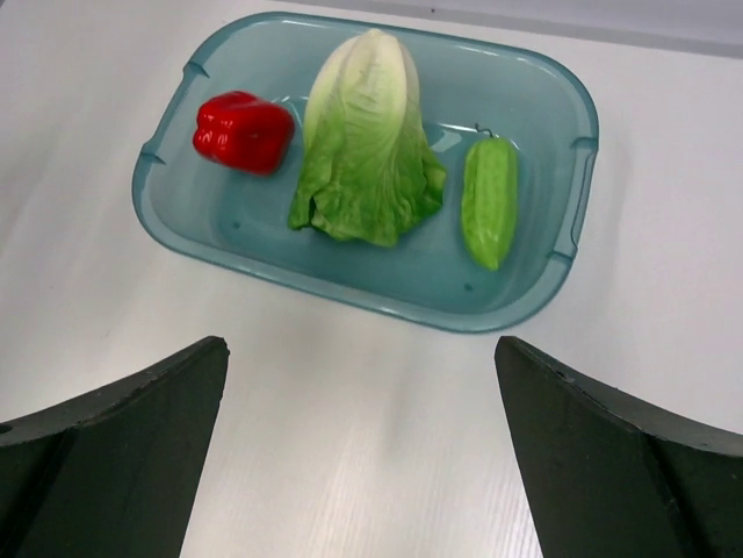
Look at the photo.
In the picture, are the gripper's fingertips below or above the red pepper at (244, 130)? Below.
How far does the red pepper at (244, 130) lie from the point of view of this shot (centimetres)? 39.4 cm.
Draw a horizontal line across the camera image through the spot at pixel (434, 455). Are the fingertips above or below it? Above.
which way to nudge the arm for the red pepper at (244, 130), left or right Left.
